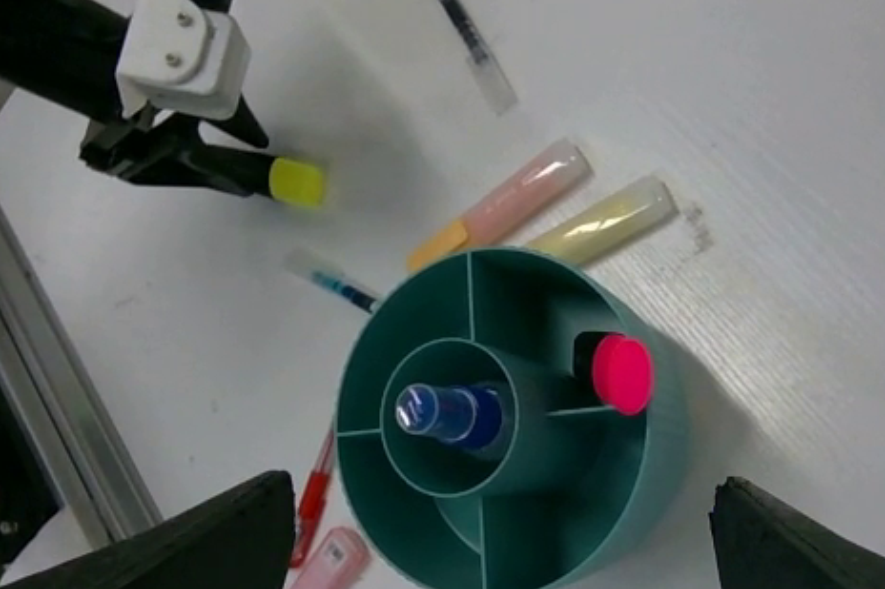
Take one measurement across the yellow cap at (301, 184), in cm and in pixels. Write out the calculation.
True size ≈ 3.5 cm
Edges: (270, 177), (324, 189)
Size in the image = sqrt((324 - 270)^2 + (189 - 177)^2) = 55 px
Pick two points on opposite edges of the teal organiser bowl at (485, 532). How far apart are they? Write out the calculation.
True size ≈ 16.1 cm
Edges: (401, 573), (606, 293)
Size in the image = sqrt((606 - 401)^2 + (573 - 293)^2) = 347 px
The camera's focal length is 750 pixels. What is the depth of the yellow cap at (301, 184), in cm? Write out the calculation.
Depth = focal length * true size / size in the image = 750 * 3.5 / 55 = 47.7 cm
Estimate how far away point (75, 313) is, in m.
0.584
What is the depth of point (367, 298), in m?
0.454
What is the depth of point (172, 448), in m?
0.521
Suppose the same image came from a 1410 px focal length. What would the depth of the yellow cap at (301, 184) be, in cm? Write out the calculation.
Depth = focal length * true size / size in the image = 1410 * 3.5 / 55 = 89.7 cm
